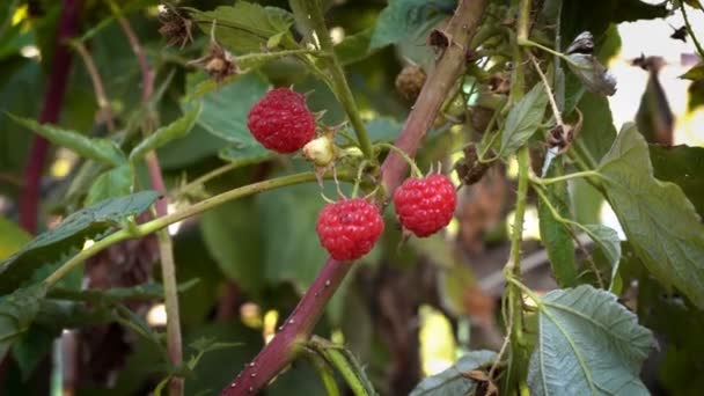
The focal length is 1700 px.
measured distance the red ripe raspberry at (281, 121) to the green leaf at (117, 293): 12.2 cm
breadth of the red ripe raspberry at (281, 121): 1.9 cm
Distance (the curled dry leaf at (589, 66), the green stem at (178, 218)): 12.5 cm
breadth of the green stem at (178, 218): 0.3 cm
the curled dry leaf at (589, 66) depth: 47.2 cm
the green stem at (178, 218) actual length: 9.4 cm
